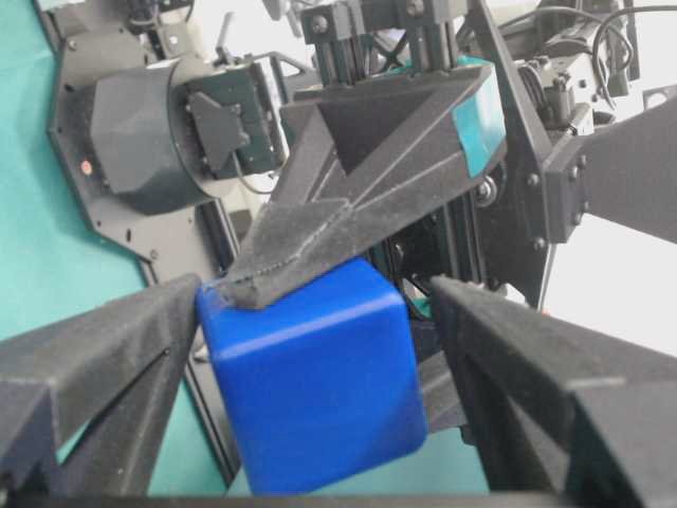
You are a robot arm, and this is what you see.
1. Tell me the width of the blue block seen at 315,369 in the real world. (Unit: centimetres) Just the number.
3.9
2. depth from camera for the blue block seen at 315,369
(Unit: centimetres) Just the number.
13.4
